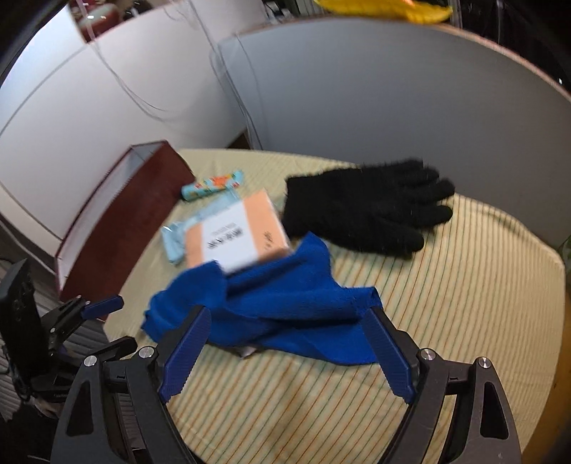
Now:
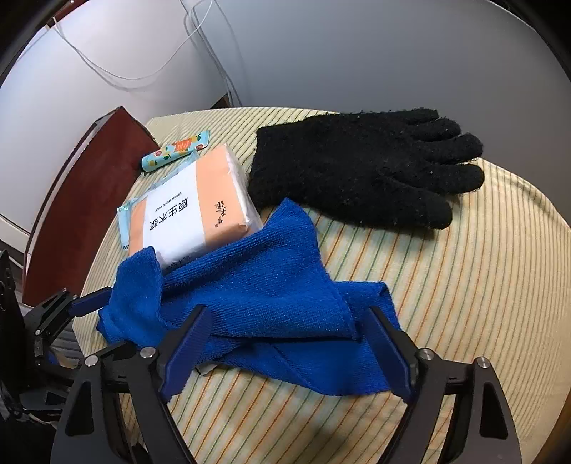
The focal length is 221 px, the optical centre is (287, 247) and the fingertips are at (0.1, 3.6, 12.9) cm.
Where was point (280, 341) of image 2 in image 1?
[305, 326]
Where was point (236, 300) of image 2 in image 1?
[275, 298]
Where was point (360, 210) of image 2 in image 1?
[359, 240]
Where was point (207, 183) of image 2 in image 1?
[255, 218]
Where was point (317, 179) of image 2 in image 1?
[330, 218]
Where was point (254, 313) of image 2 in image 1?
[287, 306]
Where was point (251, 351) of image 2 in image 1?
[283, 335]
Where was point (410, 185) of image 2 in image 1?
[395, 222]
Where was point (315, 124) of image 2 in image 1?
[329, 176]
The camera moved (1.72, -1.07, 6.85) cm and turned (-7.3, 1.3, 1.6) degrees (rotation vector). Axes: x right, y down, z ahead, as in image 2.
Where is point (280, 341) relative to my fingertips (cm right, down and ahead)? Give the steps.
In image 1: (305, 326)
Lens distortion: small
With the camera's turn undone = (305, 326) rotated by (7.3, -1.3, -1.6) degrees = (301, 295)
Shift in y = 295 - 341 = -46 px
Pixels from centre = 295 - 247 = 48 px
Depth = (focal length * move down - pixels from centre * move ahead) / shift = (221 * (-1.07) - 48 * 6.85) / (-46) = (-236.47 - 328.8) / (-46) = -565.27 / (-46) = 12.3 cm
Right of the camera ~ -0.4 cm
Down from the camera ~ 5.6 cm
From the fingertips = (right, down, depth) - fingertips = (-0.4, 5.6, 12.3) - (0.1, 3.6, 12.9) = (-0.5, 2.0, -0.6) cm
Is that point where the fingertips would close? maybe
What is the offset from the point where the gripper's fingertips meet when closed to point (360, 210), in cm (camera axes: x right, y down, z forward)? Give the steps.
In image 1: (359, 240)
Lens distortion: small
With the camera's turn undone = (359, 240) rotated by (7.3, -1.3, -1.6) degrees = (354, 210)
Shift in x = 354 - 360 = -6 px, too small to triangulate
Depth ~ 13.4 cm
Right of the camera ~ 4.7 cm
Down from the camera ~ -2.4 cm
From the fingertips = (right, down, depth) - fingertips = (4.7, -2.4, 13.4) - (0.1, 3.6, 12.9) = (4.6, -6.0, 0.5) cm
Is that point where the fingertips would close? no
